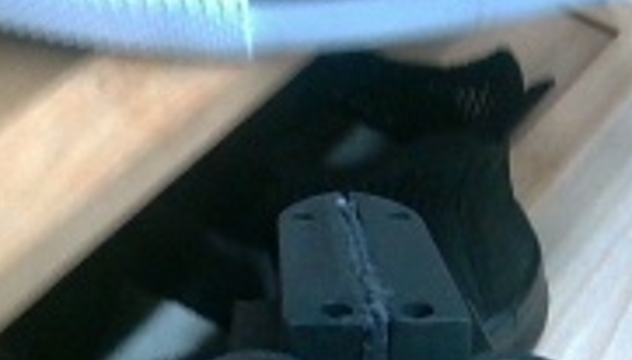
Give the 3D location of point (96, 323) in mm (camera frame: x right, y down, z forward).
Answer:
(-55, 36, 185)

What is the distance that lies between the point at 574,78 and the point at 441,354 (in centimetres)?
30.2

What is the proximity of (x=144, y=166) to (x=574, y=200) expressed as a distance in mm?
250

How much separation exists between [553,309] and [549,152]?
0.075 m

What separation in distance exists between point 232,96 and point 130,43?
18mm

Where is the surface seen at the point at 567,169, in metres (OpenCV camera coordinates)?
(0.107, -0.004, 0.332)

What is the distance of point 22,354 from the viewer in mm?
185

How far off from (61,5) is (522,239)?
16.3cm

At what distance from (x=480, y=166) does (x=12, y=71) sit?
0.144 metres

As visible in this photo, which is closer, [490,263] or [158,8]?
[158,8]

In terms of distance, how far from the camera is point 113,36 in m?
0.118

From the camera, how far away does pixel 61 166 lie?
0.349ft

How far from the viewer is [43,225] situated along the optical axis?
99 millimetres

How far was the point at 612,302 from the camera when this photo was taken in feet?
0.963

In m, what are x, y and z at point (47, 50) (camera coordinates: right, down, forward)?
(-0.044, -0.021, 0.123)

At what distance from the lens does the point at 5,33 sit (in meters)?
0.126

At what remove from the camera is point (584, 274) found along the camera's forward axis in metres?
0.302

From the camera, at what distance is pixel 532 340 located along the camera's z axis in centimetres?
25.8

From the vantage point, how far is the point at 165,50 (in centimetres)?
11.9
